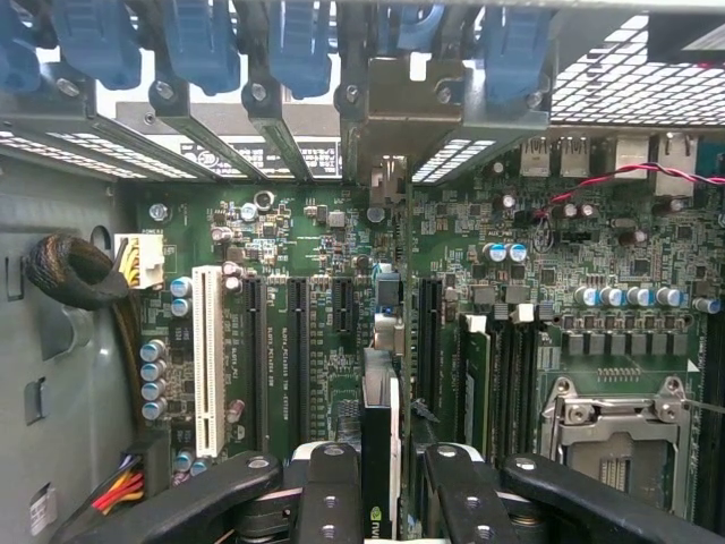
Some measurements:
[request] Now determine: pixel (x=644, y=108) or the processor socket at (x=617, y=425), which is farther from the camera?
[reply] I'd go with the processor socket at (x=617, y=425).
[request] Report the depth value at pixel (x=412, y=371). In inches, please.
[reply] Roughly 8.4 inches.
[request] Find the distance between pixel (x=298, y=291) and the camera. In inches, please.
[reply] Somewhere near 8.2 inches.
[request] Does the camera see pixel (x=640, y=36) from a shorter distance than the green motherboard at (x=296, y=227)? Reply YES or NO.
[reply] YES
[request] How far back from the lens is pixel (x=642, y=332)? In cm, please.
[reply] It's 21.6 centimeters away.
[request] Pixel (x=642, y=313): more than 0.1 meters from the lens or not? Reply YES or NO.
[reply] YES
